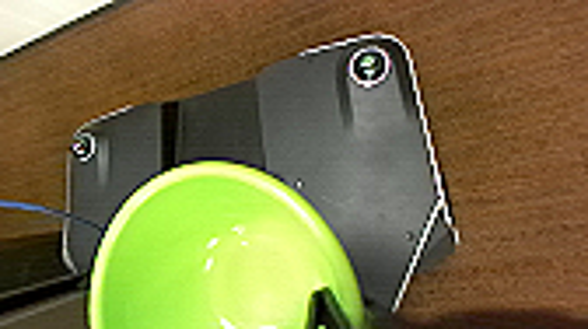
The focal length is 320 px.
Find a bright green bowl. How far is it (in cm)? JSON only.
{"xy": [218, 253], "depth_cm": 17.1}
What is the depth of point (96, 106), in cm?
89.3
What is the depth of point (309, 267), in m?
0.151
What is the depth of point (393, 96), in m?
0.422
